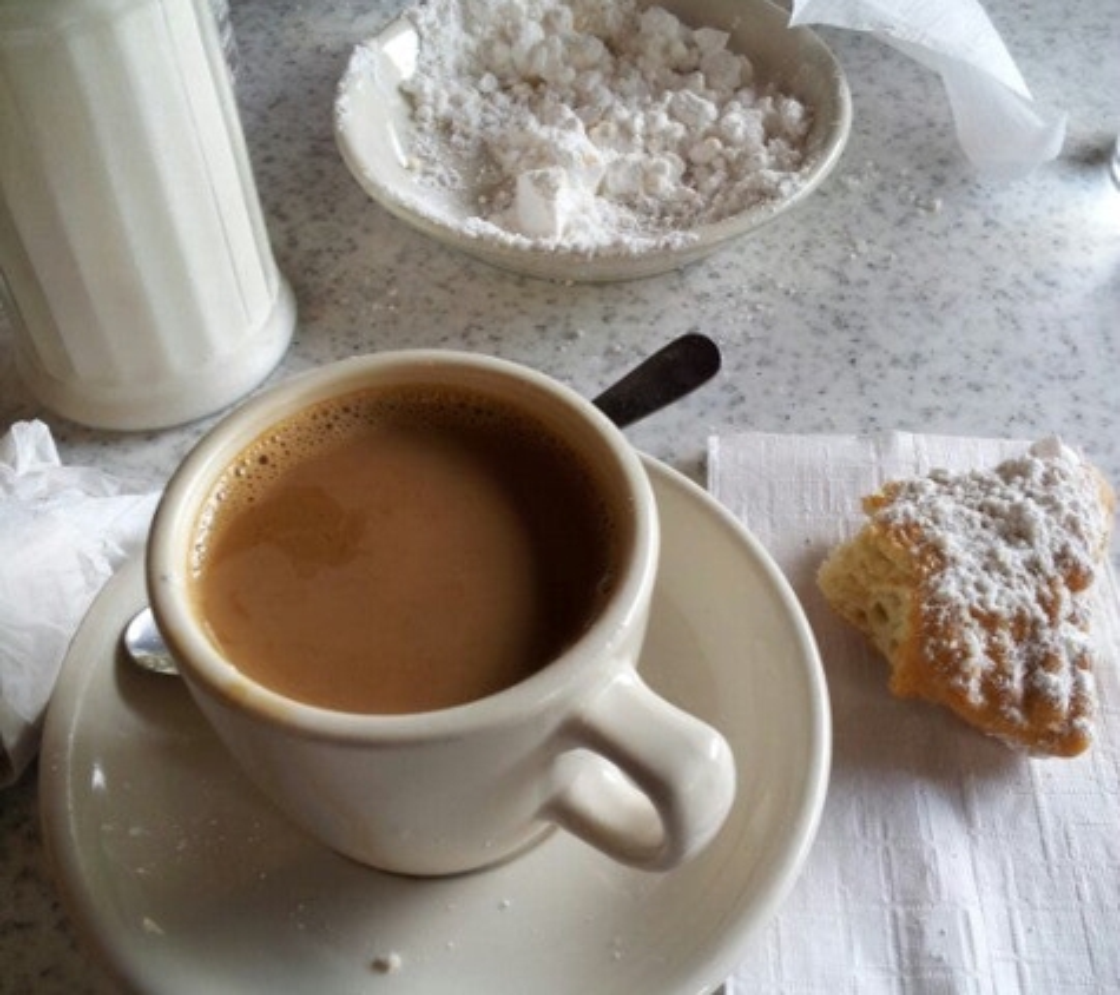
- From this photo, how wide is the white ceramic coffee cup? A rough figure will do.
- 8cm
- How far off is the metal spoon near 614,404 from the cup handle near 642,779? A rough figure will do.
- 14cm
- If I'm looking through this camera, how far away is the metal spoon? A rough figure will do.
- 44cm
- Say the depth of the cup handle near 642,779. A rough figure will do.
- 31cm
